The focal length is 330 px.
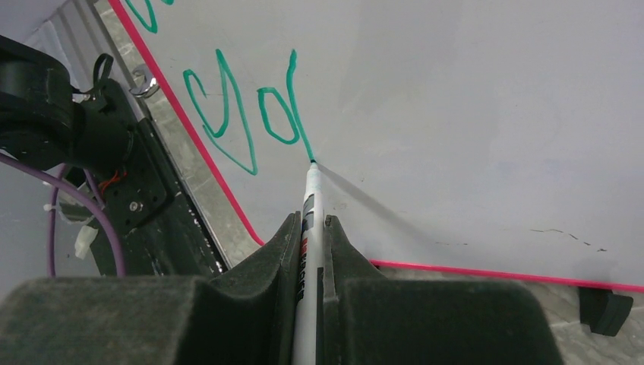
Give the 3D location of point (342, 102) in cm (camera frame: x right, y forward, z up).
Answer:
(0.7, 15.3, 3.6)

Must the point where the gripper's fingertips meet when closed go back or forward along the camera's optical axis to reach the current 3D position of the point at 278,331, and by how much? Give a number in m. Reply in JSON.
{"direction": "back", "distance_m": 0.076}

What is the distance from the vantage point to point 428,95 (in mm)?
141

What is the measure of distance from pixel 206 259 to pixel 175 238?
1.78 inches

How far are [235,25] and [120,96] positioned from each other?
0.34 m

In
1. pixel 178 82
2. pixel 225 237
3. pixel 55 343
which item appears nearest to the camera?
pixel 55 343

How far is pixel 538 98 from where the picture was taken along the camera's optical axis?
0.13 m

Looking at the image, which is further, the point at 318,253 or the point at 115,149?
the point at 115,149

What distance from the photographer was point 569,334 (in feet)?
0.73

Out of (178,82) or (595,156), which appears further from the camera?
(178,82)

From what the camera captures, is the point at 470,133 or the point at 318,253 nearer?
the point at 318,253

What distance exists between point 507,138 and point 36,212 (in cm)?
50.9

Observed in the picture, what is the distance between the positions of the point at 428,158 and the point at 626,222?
10.7cm

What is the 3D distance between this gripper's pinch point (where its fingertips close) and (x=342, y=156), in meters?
0.05

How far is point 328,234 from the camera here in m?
0.12

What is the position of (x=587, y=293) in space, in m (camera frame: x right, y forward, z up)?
(0.170, 0.214, -0.073)

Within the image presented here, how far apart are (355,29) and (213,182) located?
0.26 metres

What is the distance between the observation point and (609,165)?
146 mm

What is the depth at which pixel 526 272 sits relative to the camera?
8.47 inches

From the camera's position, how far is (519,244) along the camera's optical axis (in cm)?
19.7

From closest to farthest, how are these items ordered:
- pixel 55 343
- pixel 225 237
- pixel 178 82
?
pixel 55 343 → pixel 178 82 → pixel 225 237

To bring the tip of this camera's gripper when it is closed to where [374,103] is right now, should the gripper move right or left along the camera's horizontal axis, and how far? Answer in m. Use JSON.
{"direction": "right", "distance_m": 0.027}

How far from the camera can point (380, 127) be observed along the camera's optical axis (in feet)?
0.52

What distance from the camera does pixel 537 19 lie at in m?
0.11

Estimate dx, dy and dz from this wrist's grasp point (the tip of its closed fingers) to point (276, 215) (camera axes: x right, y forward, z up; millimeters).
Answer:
(-32, 90, -6)

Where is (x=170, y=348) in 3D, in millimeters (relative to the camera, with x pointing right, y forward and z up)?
(-15, 32, -16)

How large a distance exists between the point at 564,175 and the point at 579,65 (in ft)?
0.18
